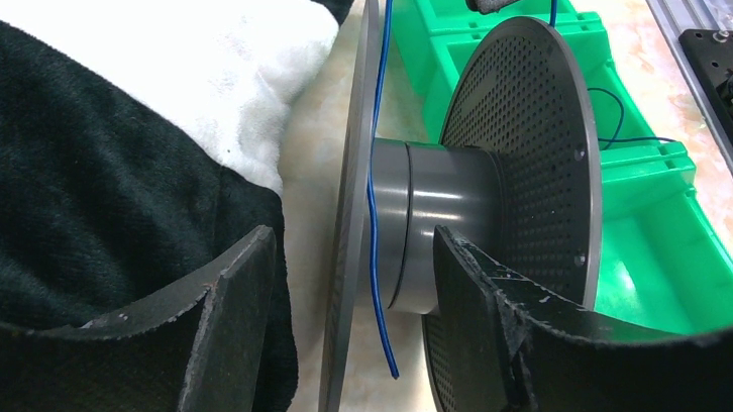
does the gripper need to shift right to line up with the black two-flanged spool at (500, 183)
Yes
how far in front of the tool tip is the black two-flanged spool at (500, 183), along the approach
Approximately 3.5 cm
